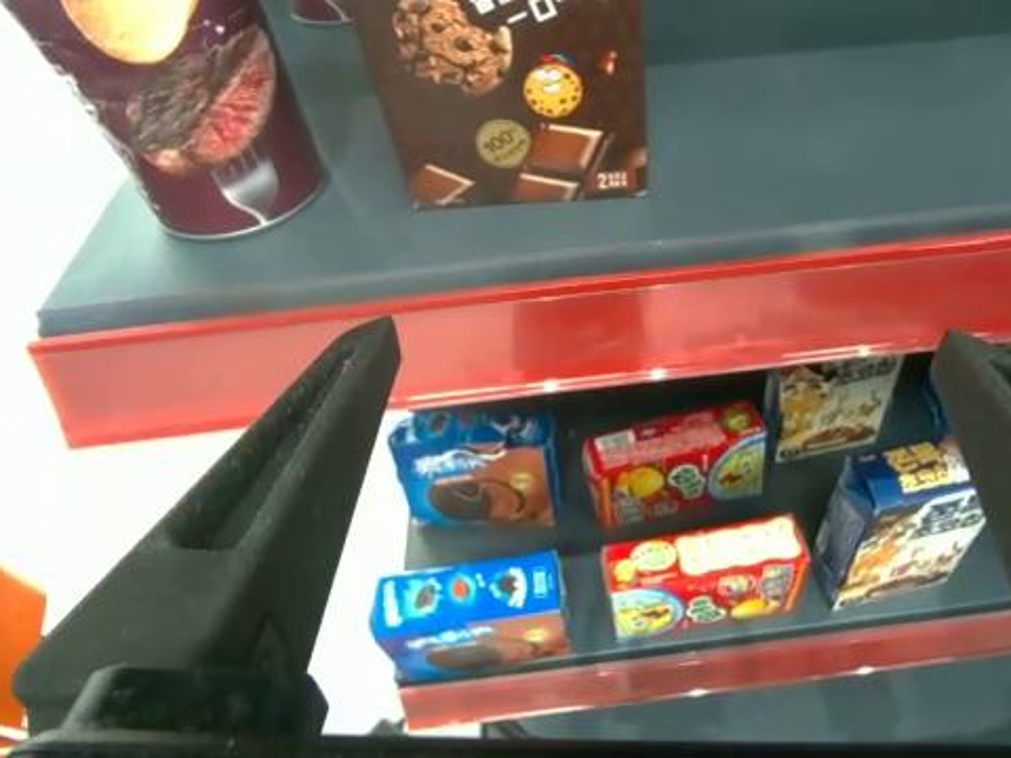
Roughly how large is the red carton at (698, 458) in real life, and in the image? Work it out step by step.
Physical size ≈ 15.7 cm
Edge pixels: (592, 483), (765, 444)
Size in pixels = √((765 - 592)² + (483 - 444)²) = 177 px
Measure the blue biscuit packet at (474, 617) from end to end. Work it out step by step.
Physical size ≈ 14.4 cm
Edge pixels: (374, 632), (562, 605)
Size in pixels = √((562 - 374)² + (632 - 605)²) = 190 px
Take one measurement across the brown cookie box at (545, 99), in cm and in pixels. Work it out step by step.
Physical size ≈ 9.7 cm
Edge pixels: (383, 104), (644, 96)
Size in pixels = √((644 - 383)² + (104 - 96)²) = 261 px
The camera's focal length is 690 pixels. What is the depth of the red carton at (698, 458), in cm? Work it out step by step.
Distance from the camera = focal length · physical size / size in pixels = 690 · 15.7 / 177 = 61.2 cm
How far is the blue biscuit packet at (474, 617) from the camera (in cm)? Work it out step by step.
Distance from the camera = focal length · physical size / size in pixels = 690 · 14.4 / 190 = 52.3 cm
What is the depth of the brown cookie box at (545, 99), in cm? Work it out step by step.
Distance from the camera = focal length · physical size / size in pixels = 690 · 9.7 / 261 = 25.6 cm
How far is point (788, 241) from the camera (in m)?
0.266
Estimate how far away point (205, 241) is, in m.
0.274
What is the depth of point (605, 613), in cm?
60.1
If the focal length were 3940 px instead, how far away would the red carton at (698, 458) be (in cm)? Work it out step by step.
Distance from the camera = focal length · physical size / size in pixels = 3940 · 15.7 / 177 = 349.5 cm
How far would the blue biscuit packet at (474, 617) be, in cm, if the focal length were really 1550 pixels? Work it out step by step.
Distance from the camera = focal length · physical size / size in pixels = 1550 · 14.4 / 190 = 117.5 cm
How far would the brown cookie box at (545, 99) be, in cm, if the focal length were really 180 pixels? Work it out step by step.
Distance from the camera = focal length · physical size / size in pixels = 180 · 9.7 / 261 = 6.7 cm
